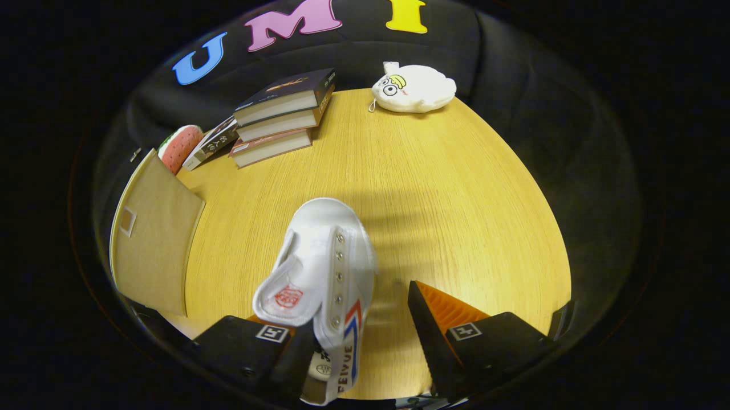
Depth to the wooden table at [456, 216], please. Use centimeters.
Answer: Approximately 21.3 cm
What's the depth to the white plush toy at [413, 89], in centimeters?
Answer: Approximately 28.5 cm
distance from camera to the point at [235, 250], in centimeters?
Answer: Approximately 21.1 cm
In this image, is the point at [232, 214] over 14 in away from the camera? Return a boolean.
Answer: False
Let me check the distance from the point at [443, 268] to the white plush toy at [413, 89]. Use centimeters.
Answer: Approximately 36.4 cm
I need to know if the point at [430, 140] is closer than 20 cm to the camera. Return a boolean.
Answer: False
